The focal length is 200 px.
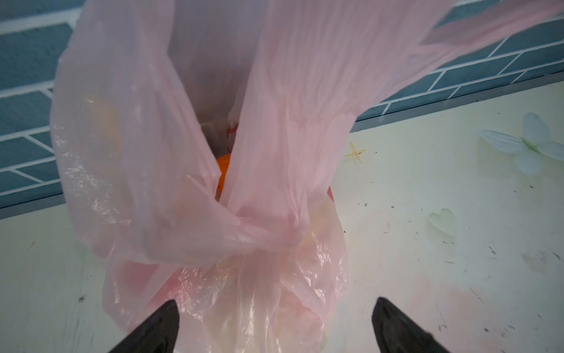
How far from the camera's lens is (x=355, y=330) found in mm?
214

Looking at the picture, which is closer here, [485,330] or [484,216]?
[485,330]

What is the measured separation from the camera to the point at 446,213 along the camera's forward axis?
258 millimetres

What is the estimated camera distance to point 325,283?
231mm

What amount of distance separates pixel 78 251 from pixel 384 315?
0.346 metres

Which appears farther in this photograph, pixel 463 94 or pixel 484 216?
pixel 463 94

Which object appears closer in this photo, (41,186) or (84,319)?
(84,319)

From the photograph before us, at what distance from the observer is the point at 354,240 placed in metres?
0.249

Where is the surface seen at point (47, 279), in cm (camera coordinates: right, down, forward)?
(-28.3, 9.9, 24.4)

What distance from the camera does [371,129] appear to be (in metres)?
0.310

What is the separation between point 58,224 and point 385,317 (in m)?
0.390

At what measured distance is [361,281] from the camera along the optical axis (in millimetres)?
232

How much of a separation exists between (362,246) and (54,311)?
37.6cm

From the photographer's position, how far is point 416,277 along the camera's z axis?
0.232m

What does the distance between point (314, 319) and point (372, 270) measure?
3.41 inches

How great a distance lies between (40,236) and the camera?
0.867 ft

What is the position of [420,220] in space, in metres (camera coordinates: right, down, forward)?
(0.190, 0.033, 0.256)
